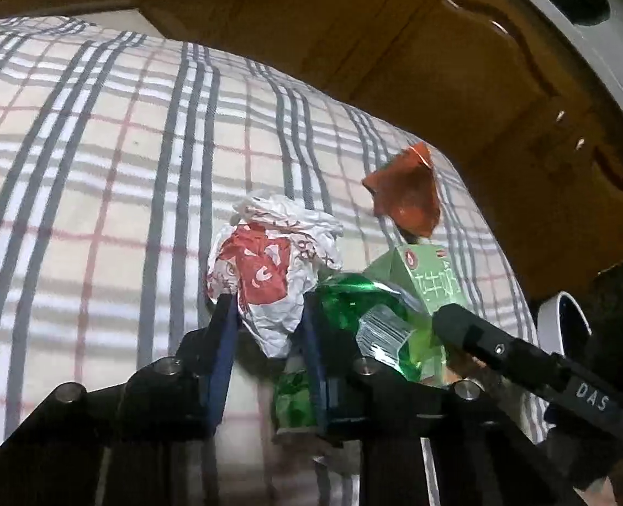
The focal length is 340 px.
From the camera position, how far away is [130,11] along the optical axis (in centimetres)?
93.1

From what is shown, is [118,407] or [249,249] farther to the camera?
[249,249]

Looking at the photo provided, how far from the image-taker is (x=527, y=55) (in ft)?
1.512

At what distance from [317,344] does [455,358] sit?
0.321ft

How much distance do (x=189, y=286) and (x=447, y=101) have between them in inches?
25.56

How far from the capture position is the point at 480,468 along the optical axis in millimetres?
52

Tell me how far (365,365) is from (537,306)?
39.4 centimetres

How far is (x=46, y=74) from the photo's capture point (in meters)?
0.142

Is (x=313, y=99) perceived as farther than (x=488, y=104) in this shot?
No

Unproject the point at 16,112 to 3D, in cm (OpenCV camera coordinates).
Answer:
(-16.2, -7.4, 12.3)

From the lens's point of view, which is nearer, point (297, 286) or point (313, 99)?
point (297, 286)

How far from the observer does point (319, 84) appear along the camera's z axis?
74.3cm

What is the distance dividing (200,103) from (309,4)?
0.648 metres

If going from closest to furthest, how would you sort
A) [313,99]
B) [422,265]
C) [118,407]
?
[118,407]
[422,265]
[313,99]

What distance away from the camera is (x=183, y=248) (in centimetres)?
15.2

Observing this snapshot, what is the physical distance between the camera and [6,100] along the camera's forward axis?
4.75 inches

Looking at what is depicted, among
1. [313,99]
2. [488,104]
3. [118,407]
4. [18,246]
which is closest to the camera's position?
[118,407]

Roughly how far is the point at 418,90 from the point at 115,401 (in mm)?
723

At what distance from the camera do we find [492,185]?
2.075 feet

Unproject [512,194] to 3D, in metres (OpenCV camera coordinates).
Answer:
(0.425, -0.109, 0.617)

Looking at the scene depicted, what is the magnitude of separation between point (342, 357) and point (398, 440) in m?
0.032

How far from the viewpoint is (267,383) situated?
0.478ft

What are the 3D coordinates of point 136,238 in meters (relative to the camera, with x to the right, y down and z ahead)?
(-0.079, -0.005, 0.140)
